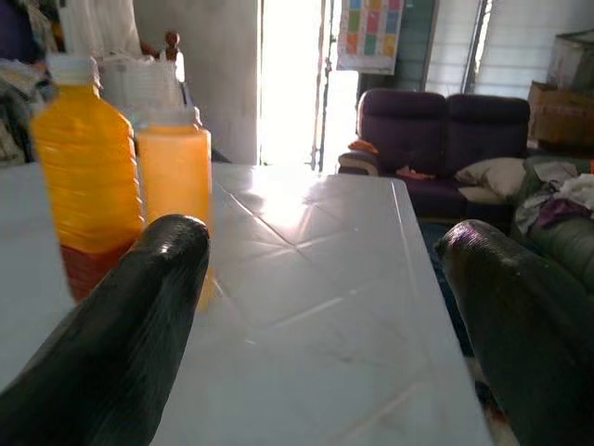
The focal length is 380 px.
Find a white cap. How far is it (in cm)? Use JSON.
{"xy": [69, 69], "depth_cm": 25.7}
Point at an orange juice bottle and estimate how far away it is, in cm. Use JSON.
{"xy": [174, 146], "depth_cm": 26.7}
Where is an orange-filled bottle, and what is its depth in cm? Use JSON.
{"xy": [81, 135], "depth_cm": 25.5}
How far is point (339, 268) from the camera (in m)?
0.418
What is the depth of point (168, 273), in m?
0.072
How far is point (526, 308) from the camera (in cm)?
6.8
